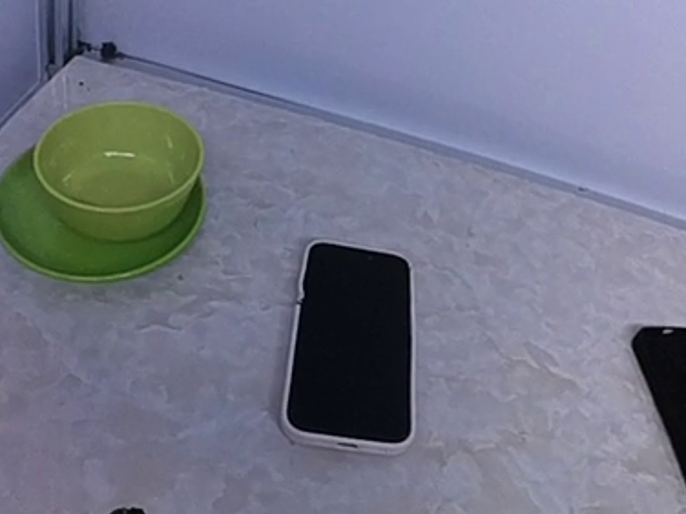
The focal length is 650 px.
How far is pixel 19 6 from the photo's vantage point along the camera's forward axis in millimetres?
510

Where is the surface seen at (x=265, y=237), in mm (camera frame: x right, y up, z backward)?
(-54, 13, -449)

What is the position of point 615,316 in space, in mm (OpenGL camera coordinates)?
(209, -47, -465)

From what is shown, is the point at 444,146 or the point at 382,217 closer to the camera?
the point at 382,217

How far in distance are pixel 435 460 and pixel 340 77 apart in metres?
0.36

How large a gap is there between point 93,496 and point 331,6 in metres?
0.43

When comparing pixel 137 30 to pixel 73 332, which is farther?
pixel 137 30

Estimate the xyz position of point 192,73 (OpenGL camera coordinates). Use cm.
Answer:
(-14.9, 17.6, -60.2)

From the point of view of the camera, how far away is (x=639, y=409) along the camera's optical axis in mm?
406

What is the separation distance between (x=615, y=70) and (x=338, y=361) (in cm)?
36.1

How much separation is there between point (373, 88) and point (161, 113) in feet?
0.72

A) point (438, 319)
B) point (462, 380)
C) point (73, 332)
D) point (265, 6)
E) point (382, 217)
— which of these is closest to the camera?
point (73, 332)

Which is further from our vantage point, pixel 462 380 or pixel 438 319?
pixel 438 319

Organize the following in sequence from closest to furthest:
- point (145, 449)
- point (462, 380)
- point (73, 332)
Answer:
point (145, 449) → point (73, 332) → point (462, 380)

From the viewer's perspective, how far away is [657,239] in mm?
546

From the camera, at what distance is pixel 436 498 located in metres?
0.34

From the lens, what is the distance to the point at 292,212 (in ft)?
1.55

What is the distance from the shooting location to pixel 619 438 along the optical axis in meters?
0.39

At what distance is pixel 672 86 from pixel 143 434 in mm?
510

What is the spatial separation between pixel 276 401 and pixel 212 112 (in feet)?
0.91

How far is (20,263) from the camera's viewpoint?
15.26 inches

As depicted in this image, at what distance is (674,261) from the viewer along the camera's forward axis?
20.88 inches

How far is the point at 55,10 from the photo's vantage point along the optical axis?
54.7 cm
